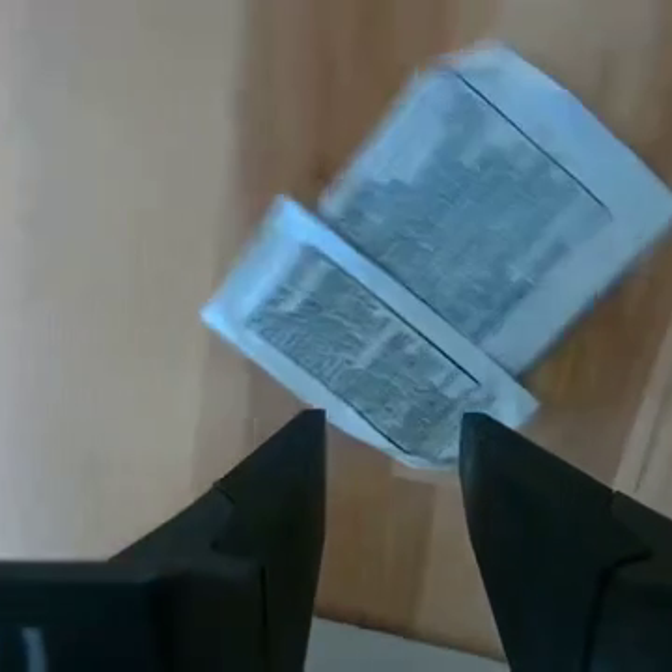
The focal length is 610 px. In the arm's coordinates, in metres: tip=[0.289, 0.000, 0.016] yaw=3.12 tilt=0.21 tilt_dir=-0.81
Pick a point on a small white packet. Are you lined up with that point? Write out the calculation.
Small white packet: pixel (312, 310)
Going straight down, the gripper lands at: (408, 419)
Error right in the picture: about -0.019 m
Error up in the picture: about 0.022 m
Picture right, in the arm's axes = (cos(yaw), sin(yaw)) = (cos(3.12), sin(3.12)) = (-1.000, 0.022)
Picture up, in the arm's axes = (-sin(yaw), cos(yaw)) = (-0.022, -1.000)
Move = error right * picture right + error up * picture up = -0.019 * (-1.000, 0.022) + 0.022 * (-0.022, -1.000) = (0.019, -0.022) m
New position = tip + move = (0.289, 0.000) + (0.019, -0.022) = (0.308, -0.022) m
Distance to move = sqrt(0.019^2 + (-0.022)^2) = 0.029 m
Lined up (within 0.02 m)? 0.029 >= 0.02, so no
